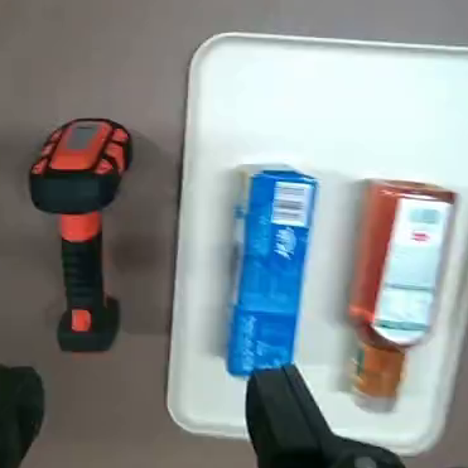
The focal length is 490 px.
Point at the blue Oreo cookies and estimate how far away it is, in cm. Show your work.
Location: (268, 269)
Edges: (238, 269), (304, 279)
Span in the image = √((304 − 238)² + (279 − 269)²) = 67 px
Real span ≈ 5.4 cm
Distance = focal length × real span / span in the image = 490 × 5.4 / 67 = 39.5 cm
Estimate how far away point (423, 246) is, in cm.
37.6
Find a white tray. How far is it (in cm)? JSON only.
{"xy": [337, 95], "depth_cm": 41.6}
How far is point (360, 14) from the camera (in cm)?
40.2
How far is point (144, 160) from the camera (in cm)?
44.2
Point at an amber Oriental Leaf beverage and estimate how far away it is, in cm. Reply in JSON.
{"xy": [396, 281], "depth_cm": 38.3}
